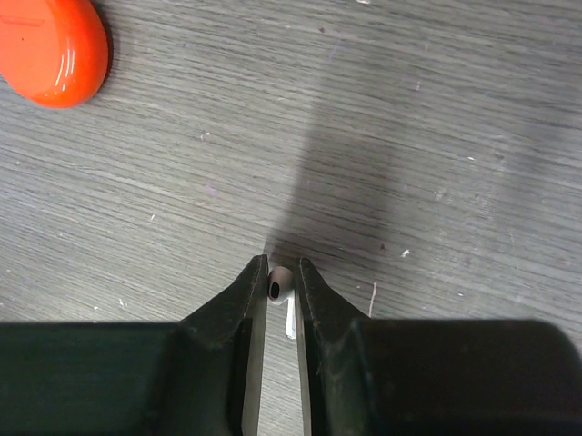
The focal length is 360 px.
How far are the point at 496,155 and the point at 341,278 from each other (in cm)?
7.3

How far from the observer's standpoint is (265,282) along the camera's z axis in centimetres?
12.8

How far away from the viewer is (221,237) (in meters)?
0.159

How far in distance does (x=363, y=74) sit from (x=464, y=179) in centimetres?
5.1

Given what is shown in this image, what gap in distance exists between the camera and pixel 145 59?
0.145 meters

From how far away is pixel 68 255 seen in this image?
7.41 inches

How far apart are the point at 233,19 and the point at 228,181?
6.1cm

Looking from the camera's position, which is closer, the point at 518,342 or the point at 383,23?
the point at 518,342

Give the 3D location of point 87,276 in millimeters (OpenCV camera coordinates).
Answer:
(-106, 29, 189)

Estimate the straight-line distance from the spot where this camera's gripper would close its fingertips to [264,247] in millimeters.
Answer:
11

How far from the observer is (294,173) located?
0.142 metres

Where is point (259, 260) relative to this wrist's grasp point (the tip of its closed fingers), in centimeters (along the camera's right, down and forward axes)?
(-0.8, -0.3, -0.9)

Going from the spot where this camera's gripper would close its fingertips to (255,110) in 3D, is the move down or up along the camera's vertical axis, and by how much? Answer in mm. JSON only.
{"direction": "up", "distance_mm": 61}

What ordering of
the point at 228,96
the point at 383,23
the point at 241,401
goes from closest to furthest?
the point at 241,401
the point at 383,23
the point at 228,96

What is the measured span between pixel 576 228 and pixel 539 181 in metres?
0.021

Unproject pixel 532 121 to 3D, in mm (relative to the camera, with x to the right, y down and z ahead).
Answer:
(80, -33, 115)

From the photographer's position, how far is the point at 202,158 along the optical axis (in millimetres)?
151

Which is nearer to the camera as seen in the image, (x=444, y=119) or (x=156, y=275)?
(x=444, y=119)

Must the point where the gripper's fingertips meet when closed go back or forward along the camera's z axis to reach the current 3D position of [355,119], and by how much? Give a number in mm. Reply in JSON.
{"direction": "back", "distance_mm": 20}

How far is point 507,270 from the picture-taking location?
130 mm

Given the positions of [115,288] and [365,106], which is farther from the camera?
[115,288]

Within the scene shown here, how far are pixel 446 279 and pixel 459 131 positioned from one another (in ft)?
0.183

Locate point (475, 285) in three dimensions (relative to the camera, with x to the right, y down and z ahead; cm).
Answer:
(7.2, 2.4, 13.5)

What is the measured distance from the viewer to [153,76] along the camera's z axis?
0.479ft

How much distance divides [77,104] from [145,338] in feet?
0.495

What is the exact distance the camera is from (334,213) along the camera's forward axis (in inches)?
5.59

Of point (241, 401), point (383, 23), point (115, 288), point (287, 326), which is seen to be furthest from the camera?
point (115, 288)
